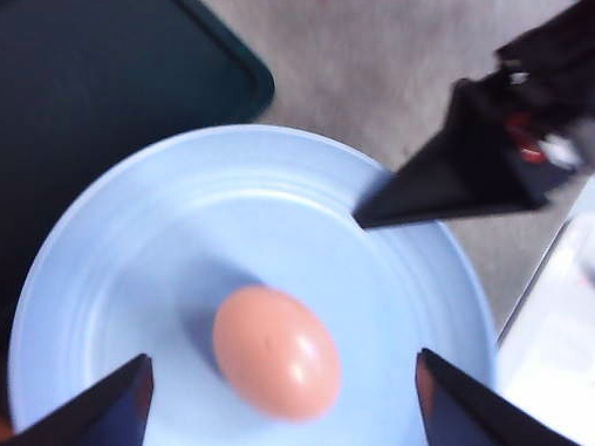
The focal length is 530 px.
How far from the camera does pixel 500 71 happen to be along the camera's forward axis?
24.1cm

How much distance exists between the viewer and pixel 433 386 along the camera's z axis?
0.111 m

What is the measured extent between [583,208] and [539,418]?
17.9cm

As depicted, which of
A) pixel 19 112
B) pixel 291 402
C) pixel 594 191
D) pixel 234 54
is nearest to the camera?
pixel 291 402

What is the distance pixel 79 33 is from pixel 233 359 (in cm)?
24.6

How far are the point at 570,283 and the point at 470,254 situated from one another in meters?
0.085

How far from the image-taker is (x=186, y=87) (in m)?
0.352

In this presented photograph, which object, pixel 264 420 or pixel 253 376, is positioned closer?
pixel 253 376

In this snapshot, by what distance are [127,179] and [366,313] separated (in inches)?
5.26

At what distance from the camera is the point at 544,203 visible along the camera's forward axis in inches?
8.71

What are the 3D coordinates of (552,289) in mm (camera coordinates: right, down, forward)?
(188, 49, 396)

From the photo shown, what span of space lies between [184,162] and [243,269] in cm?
6.0

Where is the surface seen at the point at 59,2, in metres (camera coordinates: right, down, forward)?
(-0.151, -0.140, 0.342)

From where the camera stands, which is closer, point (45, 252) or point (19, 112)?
point (45, 252)

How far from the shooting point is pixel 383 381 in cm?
26.4

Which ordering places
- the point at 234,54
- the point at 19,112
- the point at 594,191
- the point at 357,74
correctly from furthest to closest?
the point at 594,191, the point at 357,74, the point at 234,54, the point at 19,112

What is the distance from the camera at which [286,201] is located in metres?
0.268

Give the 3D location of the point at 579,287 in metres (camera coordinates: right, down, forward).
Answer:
(0.212, 0.049, 0.403)

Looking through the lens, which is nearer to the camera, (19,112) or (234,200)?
(234,200)

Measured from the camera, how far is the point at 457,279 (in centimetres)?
26.0

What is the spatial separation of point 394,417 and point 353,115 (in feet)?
0.723

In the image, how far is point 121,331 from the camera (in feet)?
0.781

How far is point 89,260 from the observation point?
9.00 inches
